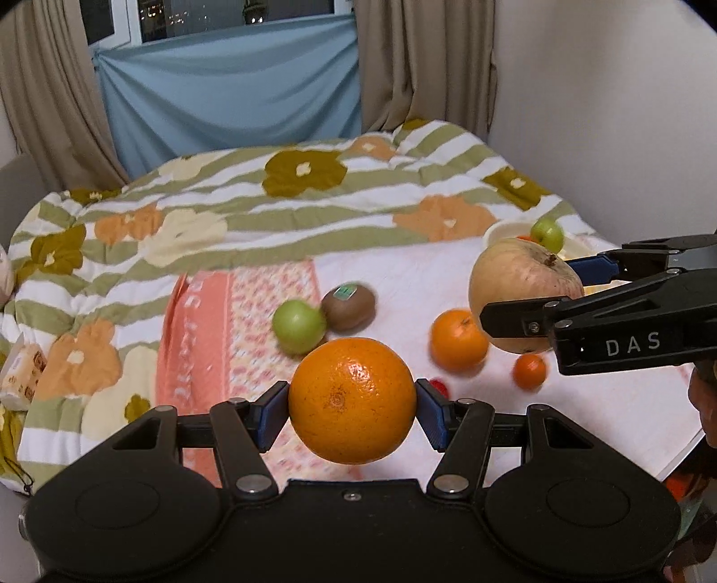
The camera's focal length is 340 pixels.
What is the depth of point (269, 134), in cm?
132.5
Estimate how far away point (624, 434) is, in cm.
24.7
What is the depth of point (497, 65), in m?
1.10
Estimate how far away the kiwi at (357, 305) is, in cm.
35.8
